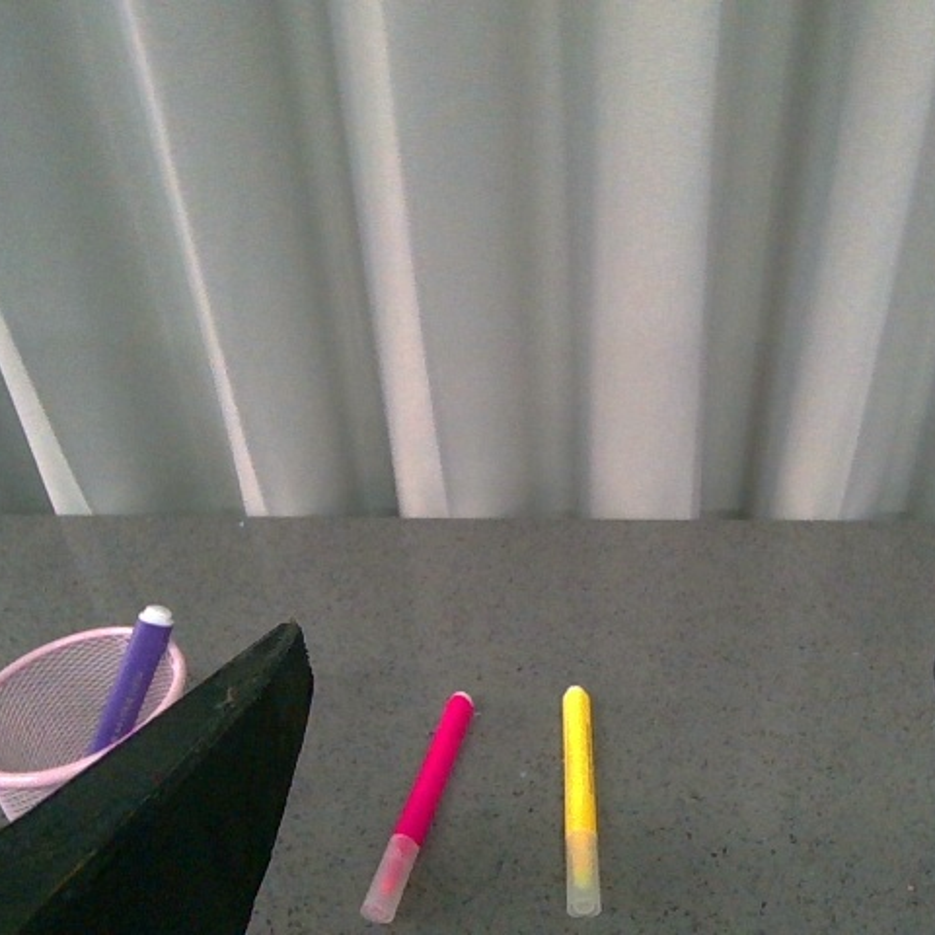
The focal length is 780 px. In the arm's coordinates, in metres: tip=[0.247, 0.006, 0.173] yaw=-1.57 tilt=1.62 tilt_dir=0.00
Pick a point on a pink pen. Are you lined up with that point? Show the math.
Pink pen: at (384, 895)
Going straight down, the gripper lands: below the image
Gap right in the image ≈ -0.092 m
Gap up in the image ≈ 0.147 m
Image right, in the arm's axes = (cos(yaw), sin(yaw)) = (cos(-1.57), sin(-1.57)) = (0.001, -1.000)
Image up, in the arm's axes = (-sin(yaw), cos(yaw)) = (1.000, 0.001)
Move = gap right × image right + gap up × image up = -0.092 × (0.001, -1.000) + 0.147 × (1.000, 0.001) = (0.147, 0.092) m
Goal = tip + move = (0.247, 0.006) + (0.147, 0.092) = (0.394, 0.098) m
Distance to move = √(0.147² + 0.092²) = 0.173 m
Lined up (within 0.02 m)? 0.173 ≥ 0.02, so no
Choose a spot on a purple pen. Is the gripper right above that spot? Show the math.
Purple pen: at (150, 634)
Going straight down, the gripper lands: below the image
Gap right in the image ≈ -0.179 m
Gap up in the image ≈ 0.177 m
Image right, in the arm's axes = (cos(yaw), sin(yaw)) = (cos(-1.57), sin(-1.57)) = (0.001, -1.000)
Image up, in the arm's axes = (-sin(yaw), cos(yaw)) = (1.000, 0.001)
Move = gap right × image right + gap up × image up = -0.179 × (0.001, -1.000) + 0.177 × (1.000, 0.001) = (0.177, 0.179) m
Goal = tip + move = (0.247, 0.006) + (0.177, 0.179) = (0.424, 0.185) m
Distance to move = √(0.177² + 0.179²) = 0.252 m
Lined up (within 0.02 m)? 0.252 ≥ 0.02, so no
